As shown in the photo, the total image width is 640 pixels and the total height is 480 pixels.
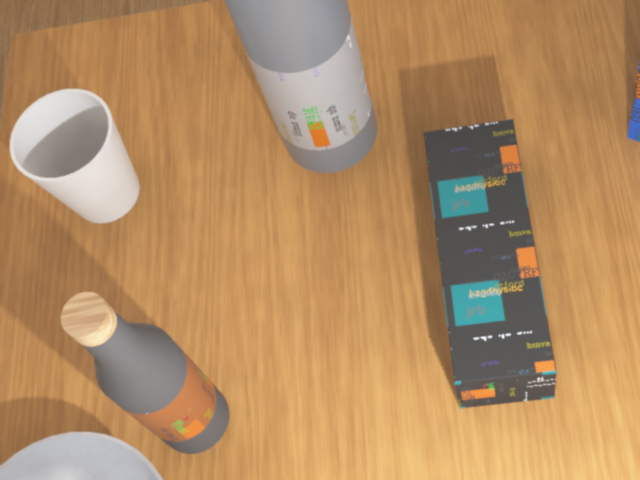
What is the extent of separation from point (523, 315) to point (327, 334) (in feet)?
0.570

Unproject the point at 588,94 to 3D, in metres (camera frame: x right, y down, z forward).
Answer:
(0.238, -0.129, 0.885)

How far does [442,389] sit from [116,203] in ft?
1.100

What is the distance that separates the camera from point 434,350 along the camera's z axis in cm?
80.7

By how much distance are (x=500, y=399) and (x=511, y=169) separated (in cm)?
18.1

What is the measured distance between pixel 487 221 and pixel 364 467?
0.703 feet

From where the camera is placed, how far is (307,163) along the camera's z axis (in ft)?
2.929

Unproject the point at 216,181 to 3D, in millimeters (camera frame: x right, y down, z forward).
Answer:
(-95, -54, 918)

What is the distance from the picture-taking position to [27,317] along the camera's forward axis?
892 millimetres

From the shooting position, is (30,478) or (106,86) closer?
(30,478)

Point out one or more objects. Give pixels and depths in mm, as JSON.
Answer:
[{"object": "bottle", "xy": [148, 375], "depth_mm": 673}]

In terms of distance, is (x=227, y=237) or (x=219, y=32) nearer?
(x=227, y=237)

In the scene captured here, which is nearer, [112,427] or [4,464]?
[4,464]

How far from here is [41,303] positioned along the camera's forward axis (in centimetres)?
89.6

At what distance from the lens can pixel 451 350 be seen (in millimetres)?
736

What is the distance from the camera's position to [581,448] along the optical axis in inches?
29.61

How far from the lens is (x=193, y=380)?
728mm

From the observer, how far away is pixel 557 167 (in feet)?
2.818
